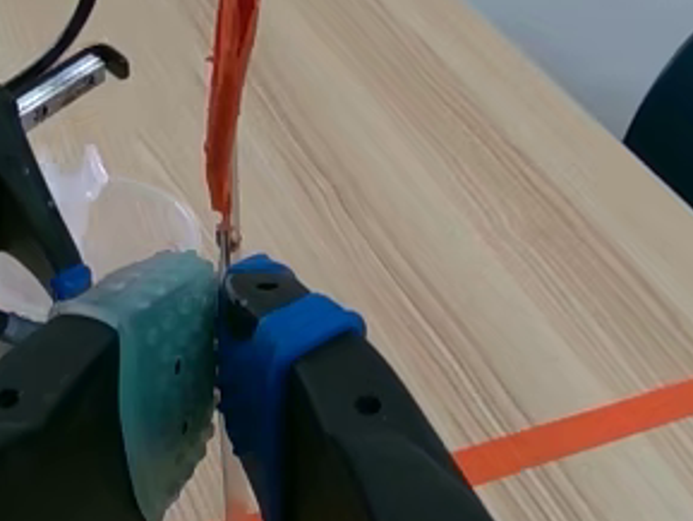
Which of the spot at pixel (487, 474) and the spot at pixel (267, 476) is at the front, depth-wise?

the spot at pixel (267, 476)

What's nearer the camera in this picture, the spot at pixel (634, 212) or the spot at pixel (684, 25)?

the spot at pixel (634, 212)

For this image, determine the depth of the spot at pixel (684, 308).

about 21 inches

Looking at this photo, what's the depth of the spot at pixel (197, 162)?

about 23 inches

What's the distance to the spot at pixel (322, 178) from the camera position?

about 23 inches

